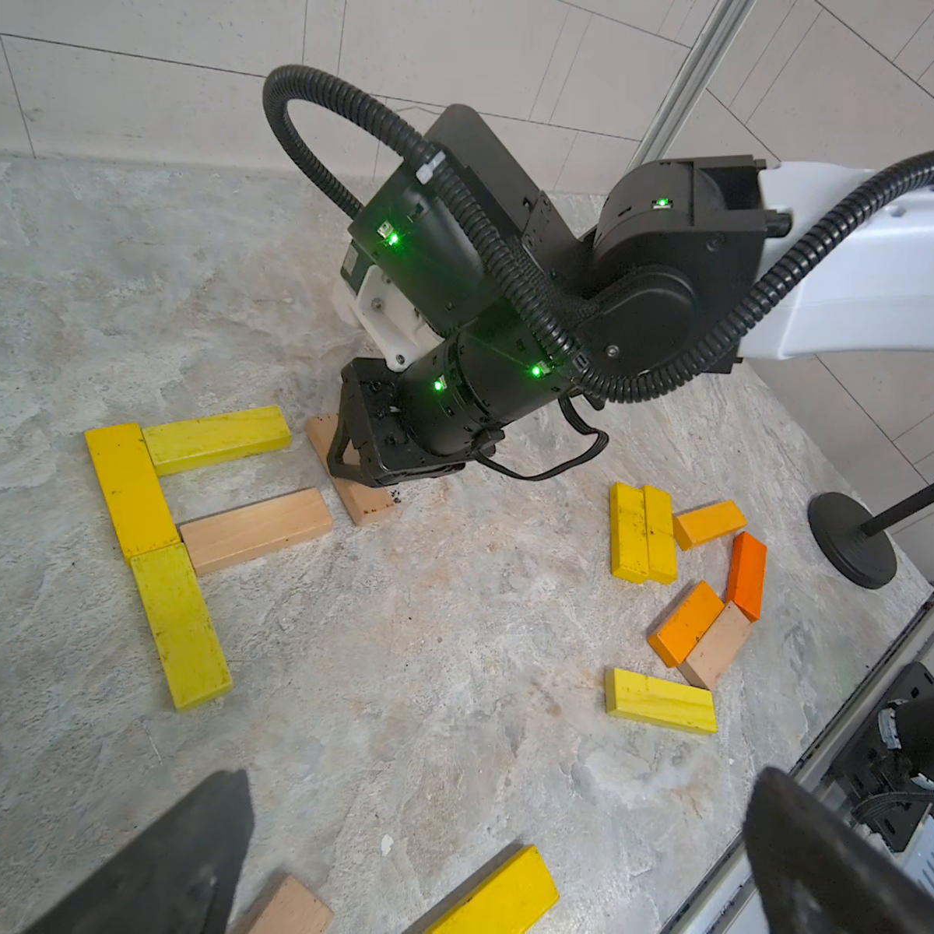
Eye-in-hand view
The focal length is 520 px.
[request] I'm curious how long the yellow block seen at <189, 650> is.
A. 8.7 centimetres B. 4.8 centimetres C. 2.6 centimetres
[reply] A
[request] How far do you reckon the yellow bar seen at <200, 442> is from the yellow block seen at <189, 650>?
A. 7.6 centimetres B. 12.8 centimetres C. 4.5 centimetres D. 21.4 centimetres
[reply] B
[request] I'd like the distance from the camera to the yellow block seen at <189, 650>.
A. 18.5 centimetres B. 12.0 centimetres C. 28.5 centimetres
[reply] C
